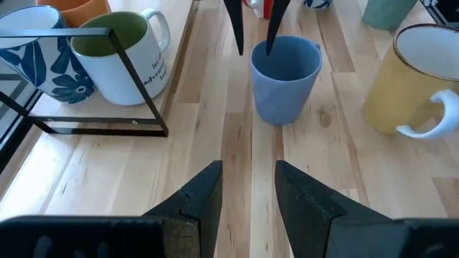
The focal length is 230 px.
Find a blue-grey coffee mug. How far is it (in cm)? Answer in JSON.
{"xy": [285, 70], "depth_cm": 32.9}
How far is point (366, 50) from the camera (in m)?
0.427
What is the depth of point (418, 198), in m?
0.277
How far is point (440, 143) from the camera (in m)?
0.314
